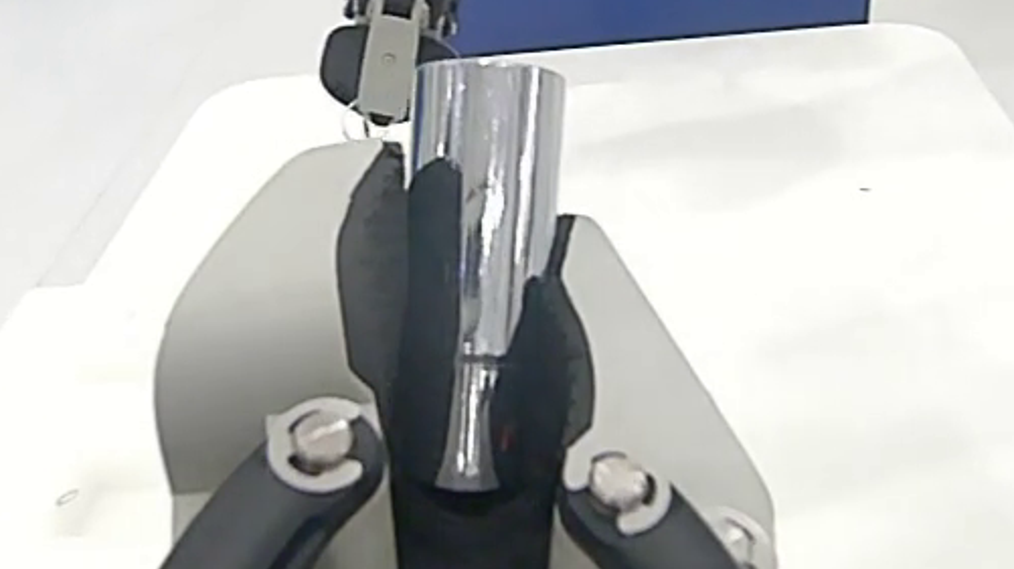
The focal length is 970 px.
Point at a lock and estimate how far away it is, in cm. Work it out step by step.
Location: (484, 163)
Edge pixels: (485, 59), (485, 491)
Size in the image = 491 − 59 = 432 px
True size ≈ 5.4 cm
Depth = focal length × true size ÷ size in the image = 970 × 5.4 ÷ 432 = 12.1 cm
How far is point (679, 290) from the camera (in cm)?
53.1
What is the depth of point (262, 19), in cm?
253.2
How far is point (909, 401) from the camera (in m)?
0.442
